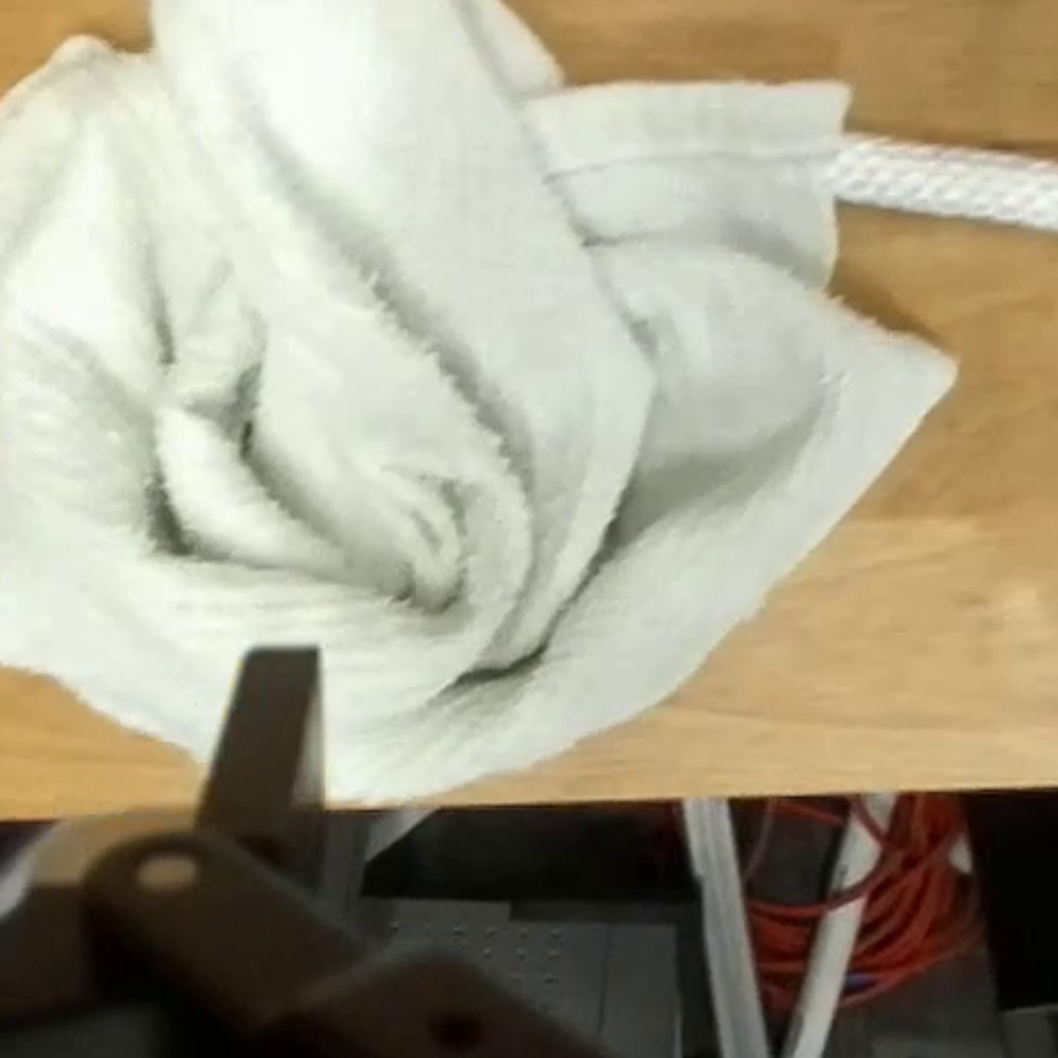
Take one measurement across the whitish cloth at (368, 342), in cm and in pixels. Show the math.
True size ≈ 18.7 cm
Edge pixels: (41, 64), (723, 643)
Size in the image = √((723 - 41)² + (643 - 64)²) = 895 px
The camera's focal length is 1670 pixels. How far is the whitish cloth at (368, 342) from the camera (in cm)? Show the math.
Depth = focal length × true size / size in the image = 1670 × 18.7 / 895 = 34.9 cm
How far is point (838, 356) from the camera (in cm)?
33.7
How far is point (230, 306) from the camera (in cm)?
33.6
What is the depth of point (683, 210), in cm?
33.4
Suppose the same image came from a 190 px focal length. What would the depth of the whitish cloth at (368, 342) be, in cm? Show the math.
Depth = focal length × true size / size in the image = 190 × 18.7 / 895 = 4.0 cm
